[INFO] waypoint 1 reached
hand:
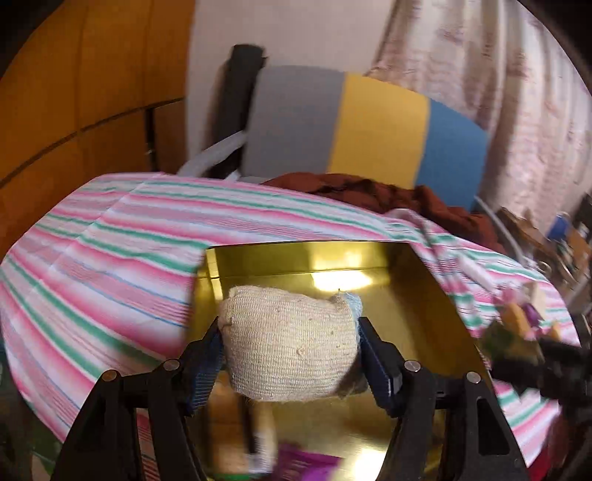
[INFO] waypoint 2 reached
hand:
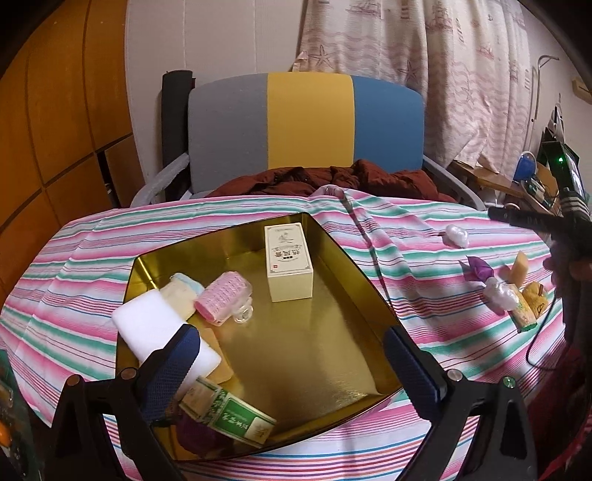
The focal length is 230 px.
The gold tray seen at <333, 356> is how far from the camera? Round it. Approximately 22 cm.
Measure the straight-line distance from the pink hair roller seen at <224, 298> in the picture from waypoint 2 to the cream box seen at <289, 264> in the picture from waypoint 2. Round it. Approximately 8 cm.
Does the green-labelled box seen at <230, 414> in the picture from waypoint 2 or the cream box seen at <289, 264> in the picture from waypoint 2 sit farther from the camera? The cream box.
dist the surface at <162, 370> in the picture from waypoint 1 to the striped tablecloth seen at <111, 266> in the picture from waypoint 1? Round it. Approximately 28 cm.
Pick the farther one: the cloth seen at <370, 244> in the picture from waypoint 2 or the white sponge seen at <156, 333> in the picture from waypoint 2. The cloth.
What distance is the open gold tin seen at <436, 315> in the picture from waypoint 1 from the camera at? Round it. Approximately 23 cm.
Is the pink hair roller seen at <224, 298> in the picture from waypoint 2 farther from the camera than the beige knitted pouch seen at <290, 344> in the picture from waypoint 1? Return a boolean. True
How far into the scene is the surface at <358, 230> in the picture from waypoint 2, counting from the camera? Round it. Approximately 39 cm.
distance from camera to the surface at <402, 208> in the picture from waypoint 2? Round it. Approximately 44 cm.
